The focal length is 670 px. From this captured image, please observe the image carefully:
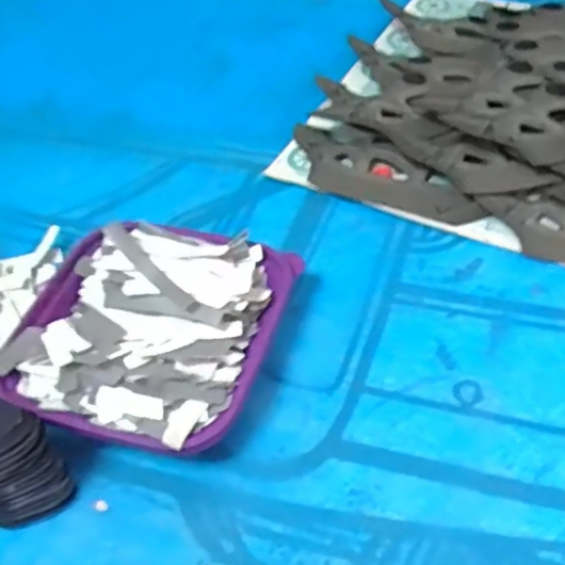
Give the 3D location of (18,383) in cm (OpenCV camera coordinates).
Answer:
(-18.6, 7.1, 47.9)

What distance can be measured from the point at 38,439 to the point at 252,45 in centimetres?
59.4

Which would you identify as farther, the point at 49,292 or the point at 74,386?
the point at 49,292

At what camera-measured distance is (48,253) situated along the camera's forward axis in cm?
60.3

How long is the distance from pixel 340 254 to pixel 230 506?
0.238 metres

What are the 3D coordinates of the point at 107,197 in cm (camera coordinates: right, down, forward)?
(-17.1, -8.3, 66.7)

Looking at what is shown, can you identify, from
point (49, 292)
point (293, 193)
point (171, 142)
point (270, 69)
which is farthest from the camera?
point (270, 69)

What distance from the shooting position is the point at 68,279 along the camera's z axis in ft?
1.761

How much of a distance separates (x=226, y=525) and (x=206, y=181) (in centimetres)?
33.6

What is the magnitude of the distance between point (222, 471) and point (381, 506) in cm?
10.7

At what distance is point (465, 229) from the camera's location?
0.567 metres

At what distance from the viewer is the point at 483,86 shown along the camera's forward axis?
2.160ft

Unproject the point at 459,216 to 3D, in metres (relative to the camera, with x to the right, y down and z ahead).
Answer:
(0.153, -0.057, 0.573)

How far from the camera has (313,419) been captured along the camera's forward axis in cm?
46.7

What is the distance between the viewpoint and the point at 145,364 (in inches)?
18.33

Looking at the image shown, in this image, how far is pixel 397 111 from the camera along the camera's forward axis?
65.0 cm

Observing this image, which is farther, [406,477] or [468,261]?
[468,261]

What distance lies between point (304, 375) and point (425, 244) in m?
0.166

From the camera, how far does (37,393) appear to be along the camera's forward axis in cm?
47.5

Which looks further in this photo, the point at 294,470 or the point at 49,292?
the point at 49,292

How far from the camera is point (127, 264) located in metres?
0.510

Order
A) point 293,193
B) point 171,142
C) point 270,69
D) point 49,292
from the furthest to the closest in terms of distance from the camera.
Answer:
point 270,69 → point 171,142 → point 293,193 → point 49,292

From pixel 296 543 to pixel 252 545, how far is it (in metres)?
0.029
